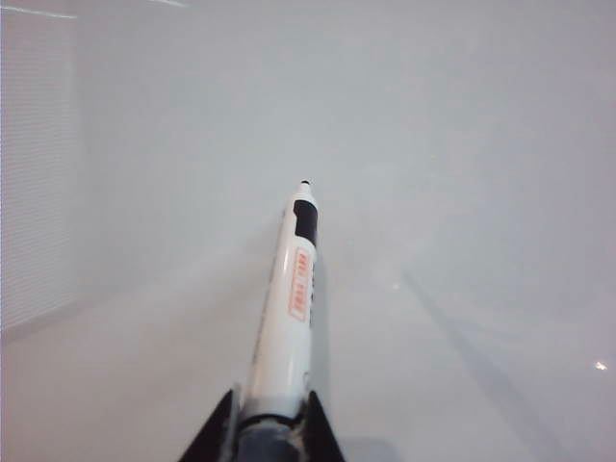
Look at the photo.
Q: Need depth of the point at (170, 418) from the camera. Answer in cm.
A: 35.9
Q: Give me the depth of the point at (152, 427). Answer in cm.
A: 37.4
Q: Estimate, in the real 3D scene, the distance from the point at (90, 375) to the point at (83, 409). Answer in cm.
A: 4.4
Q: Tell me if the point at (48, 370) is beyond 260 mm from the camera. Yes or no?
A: Yes.
